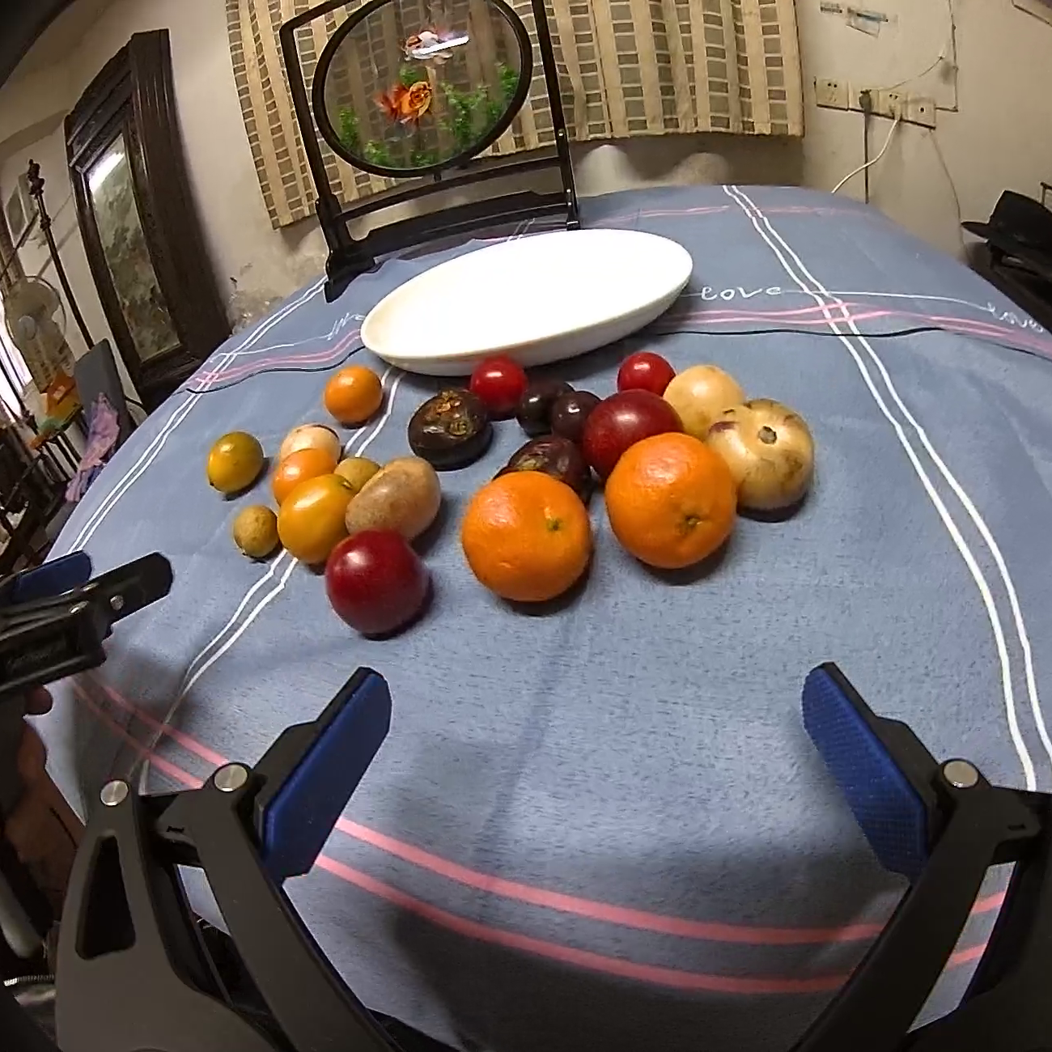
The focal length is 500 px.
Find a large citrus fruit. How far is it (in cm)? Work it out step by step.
Location: (669, 494)
Edge pixels: (641, 441), (700, 559)
Span in pixels = sqrt((700 - 641)^2 + (559 - 441)^2) = 132 px
Actual span ≈ 4.4 cm
Depth = focal length * actual span / span in pixels = 500 * 4.4 / 132 = 16.7 cm
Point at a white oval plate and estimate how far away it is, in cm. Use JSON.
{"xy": [544, 297], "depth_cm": 37.2}
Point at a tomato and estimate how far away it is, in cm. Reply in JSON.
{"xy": [498, 381], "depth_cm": 25.2}
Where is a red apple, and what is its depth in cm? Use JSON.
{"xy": [377, 579], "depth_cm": 15.8}
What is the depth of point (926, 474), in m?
0.190
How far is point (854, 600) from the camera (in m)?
0.155
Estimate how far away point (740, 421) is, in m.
0.183
